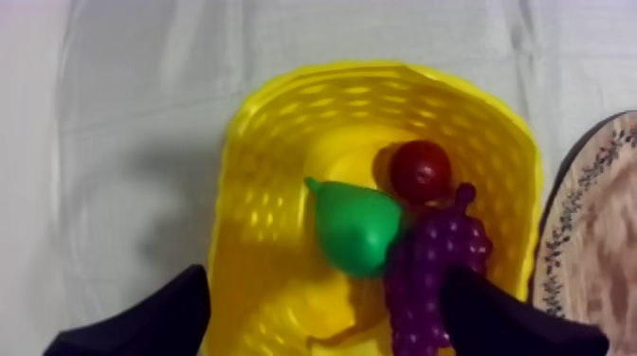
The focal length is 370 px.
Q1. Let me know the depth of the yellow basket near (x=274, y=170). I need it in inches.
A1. 10.9

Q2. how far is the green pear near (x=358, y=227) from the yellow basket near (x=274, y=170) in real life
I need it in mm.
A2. 76

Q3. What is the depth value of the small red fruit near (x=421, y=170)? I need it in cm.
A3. 26.9

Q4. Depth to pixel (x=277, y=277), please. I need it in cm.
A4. 29.3

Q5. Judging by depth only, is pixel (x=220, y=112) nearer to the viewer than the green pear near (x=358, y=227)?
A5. No.

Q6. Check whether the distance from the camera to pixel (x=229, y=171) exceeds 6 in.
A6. Yes.

